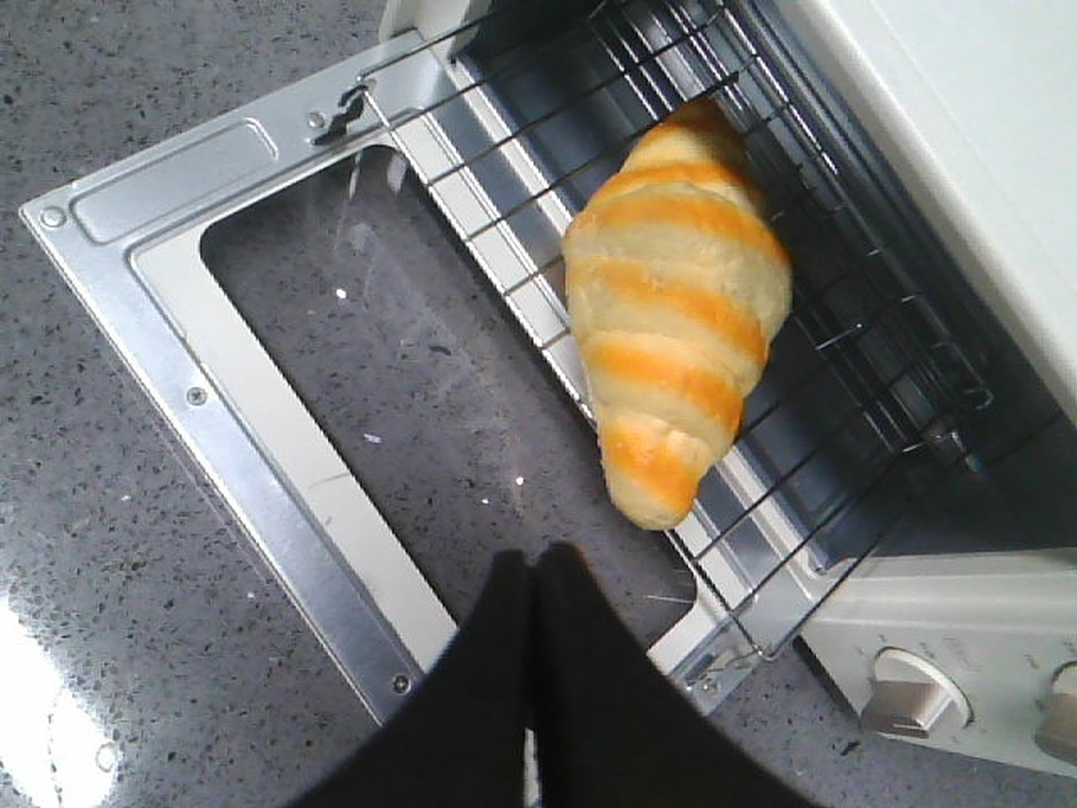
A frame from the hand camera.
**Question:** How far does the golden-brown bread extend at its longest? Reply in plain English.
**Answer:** Around 0.119m long.

